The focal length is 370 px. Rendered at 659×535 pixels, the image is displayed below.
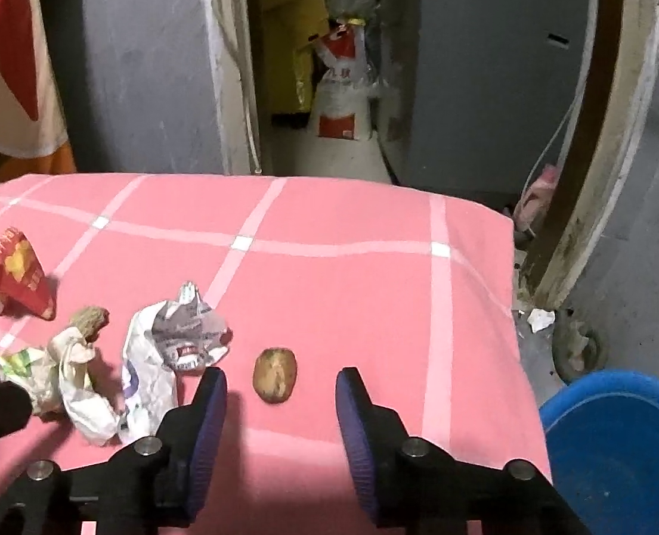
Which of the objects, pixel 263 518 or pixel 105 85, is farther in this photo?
pixel 105 85

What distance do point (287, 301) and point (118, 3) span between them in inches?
22.49

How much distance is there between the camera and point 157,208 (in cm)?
22.2

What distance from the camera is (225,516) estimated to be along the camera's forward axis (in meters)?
0.094

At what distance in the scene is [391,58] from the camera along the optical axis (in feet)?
3.419

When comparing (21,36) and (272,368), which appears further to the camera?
(21,36)

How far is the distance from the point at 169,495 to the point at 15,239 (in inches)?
6.54

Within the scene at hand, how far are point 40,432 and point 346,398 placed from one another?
12.8 centimetres

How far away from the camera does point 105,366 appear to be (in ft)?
0.445

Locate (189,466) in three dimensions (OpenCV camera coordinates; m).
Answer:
(-0.030, 0.044, 0.068)

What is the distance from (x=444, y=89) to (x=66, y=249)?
2.919 feet

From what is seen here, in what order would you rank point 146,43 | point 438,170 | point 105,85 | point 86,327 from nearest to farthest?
point 86,327 → point 146,43 → point 105,85 → point 438,170

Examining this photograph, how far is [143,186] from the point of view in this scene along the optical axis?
0.239 metres

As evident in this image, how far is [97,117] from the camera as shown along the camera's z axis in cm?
52.5

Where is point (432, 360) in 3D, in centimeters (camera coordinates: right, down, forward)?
(3.9, 3.4, 12.9)

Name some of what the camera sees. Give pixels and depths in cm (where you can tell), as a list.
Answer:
- grey cabinet (477, 52): 73.7 cm
- white printed paper (173, 350): 12.7 cm
- blue plastic basin (632, 493)

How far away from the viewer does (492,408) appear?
119 millimetres

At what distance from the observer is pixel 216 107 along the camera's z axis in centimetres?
53.9
